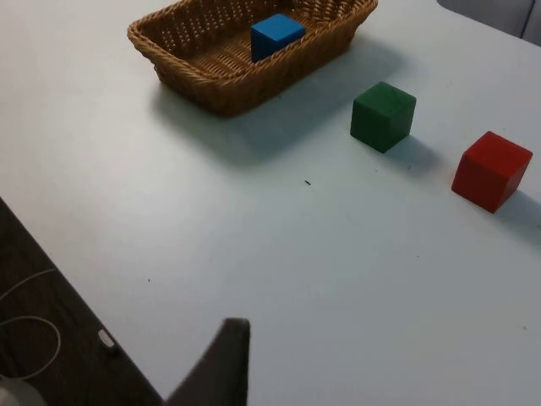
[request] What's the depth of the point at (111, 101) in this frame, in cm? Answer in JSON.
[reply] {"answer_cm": 66}
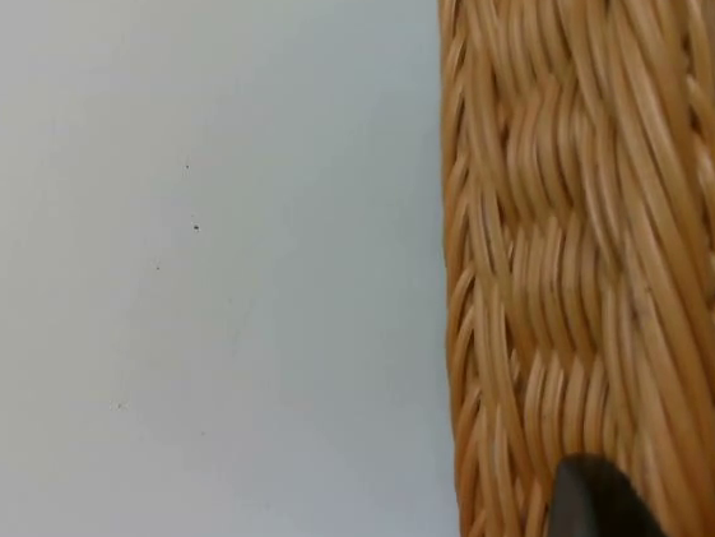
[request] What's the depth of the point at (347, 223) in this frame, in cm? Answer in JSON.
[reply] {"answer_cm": 34}
